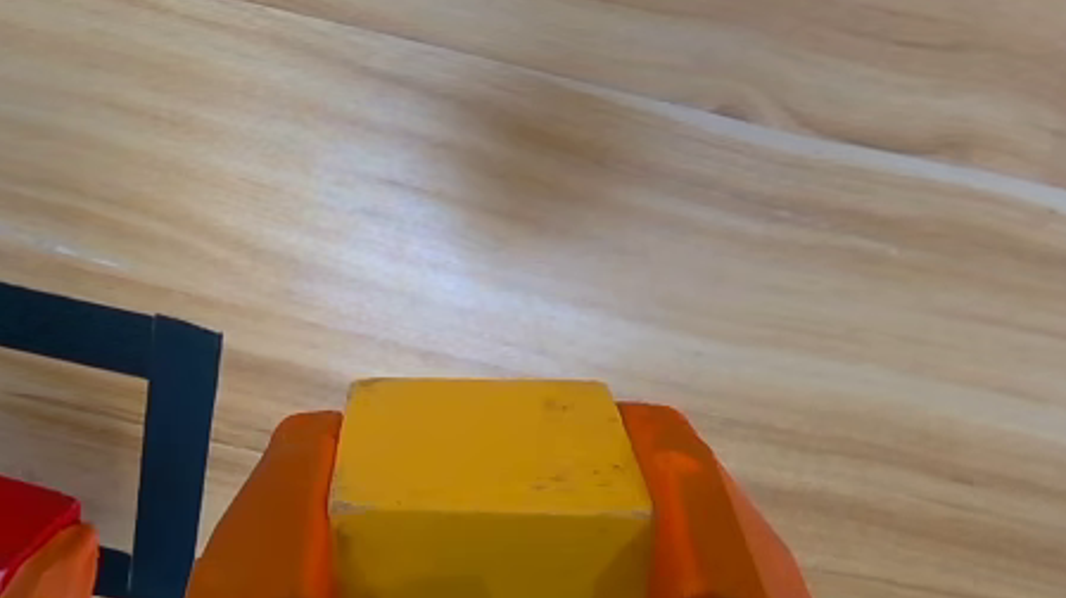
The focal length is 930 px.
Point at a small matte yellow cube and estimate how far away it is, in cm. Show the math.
Position in the image: (492, 509)
Endpoints: (333, 525), (651, 525)
Size in the image = 651 - 333 = 318 px
True size ≈ 3.8 cm
Distance from the camera = focal length × true size / size in the image = 930 × 3.8 / 318 = 11.1 cm
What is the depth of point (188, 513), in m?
0.287
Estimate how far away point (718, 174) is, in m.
0.231
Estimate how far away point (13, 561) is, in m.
0.225
